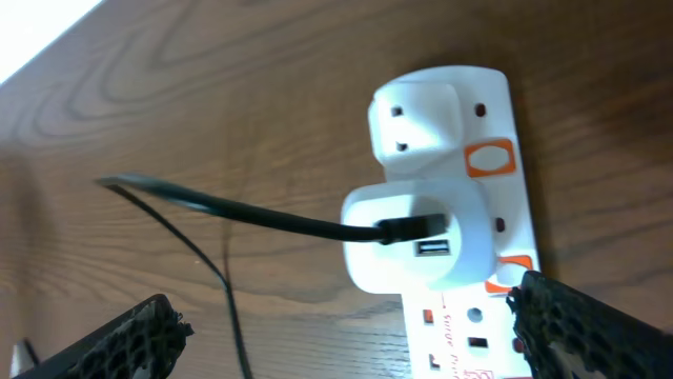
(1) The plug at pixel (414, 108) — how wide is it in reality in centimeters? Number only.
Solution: 4.7
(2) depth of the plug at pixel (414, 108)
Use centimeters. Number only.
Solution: 17.2
